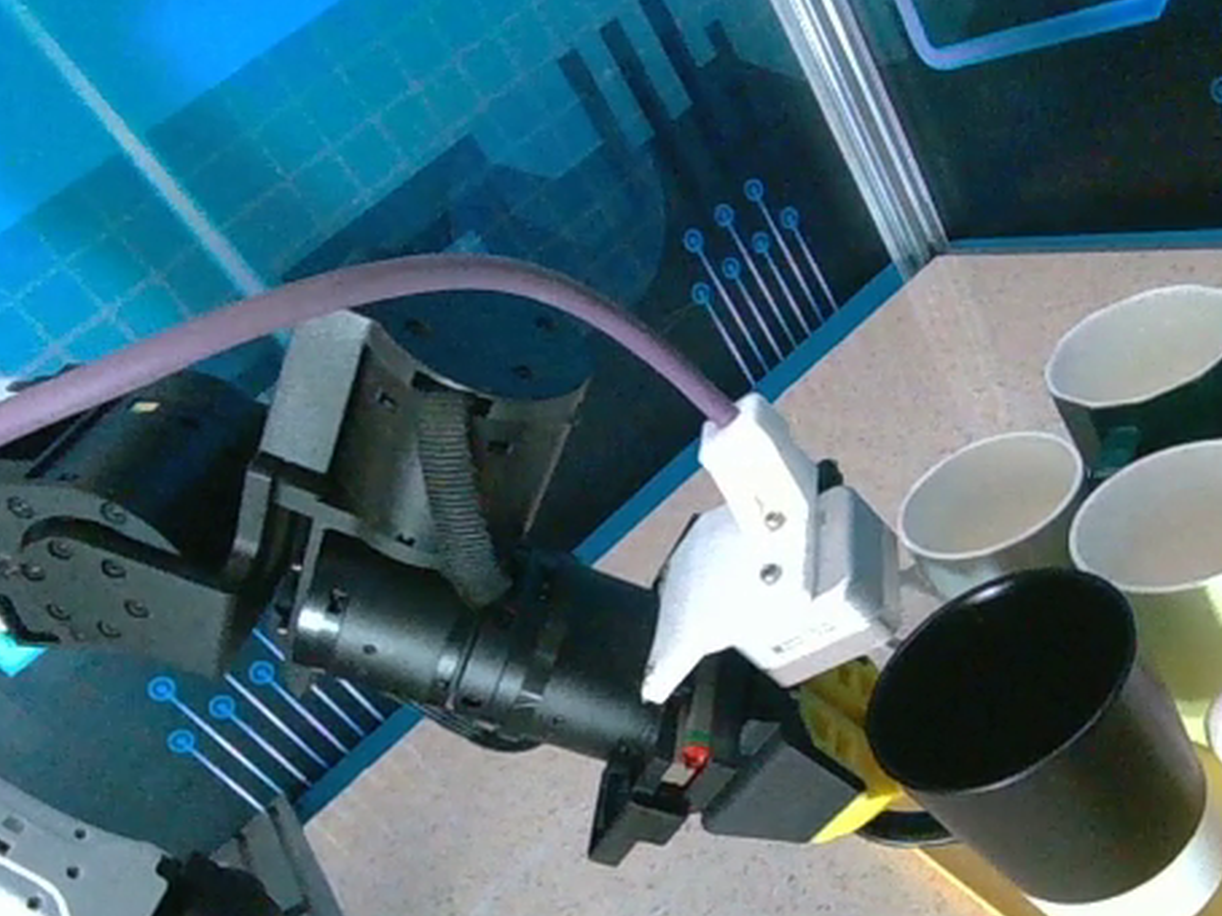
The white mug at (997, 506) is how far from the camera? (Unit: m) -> around 0.461 m
